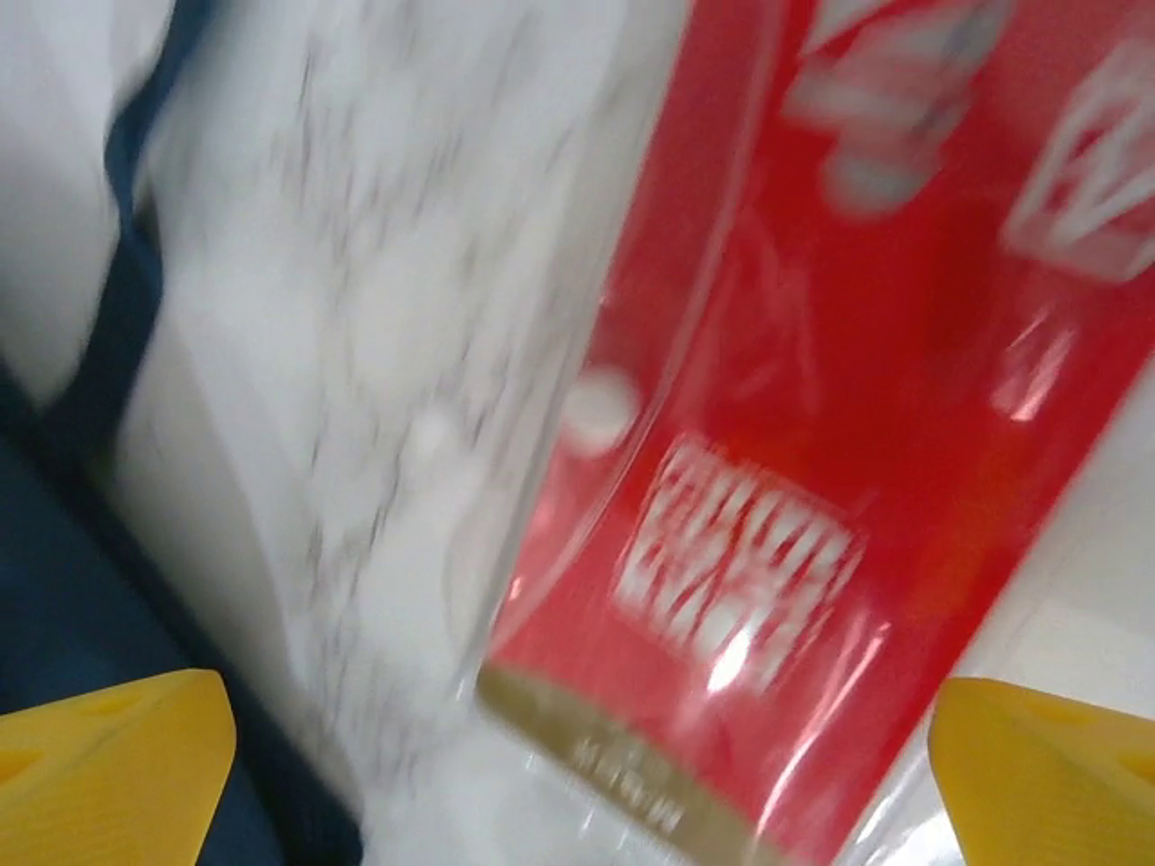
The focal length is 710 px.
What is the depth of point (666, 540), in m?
0.129
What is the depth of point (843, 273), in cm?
10.6
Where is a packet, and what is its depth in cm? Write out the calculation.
Location: (876, 323)
Edge pixels: (594, 326), (1068, 481)
Apparent span = √((1068 - 594)² + (481 - 326)²) = 499 px
True span ≈ 7.6 cm
Depth = focal length × true span / apparent span = 710 × 7.6 / 499 = 10.8 cm
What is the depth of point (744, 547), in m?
0.122
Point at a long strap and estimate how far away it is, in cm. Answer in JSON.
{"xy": [74, 428], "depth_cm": 23.0}
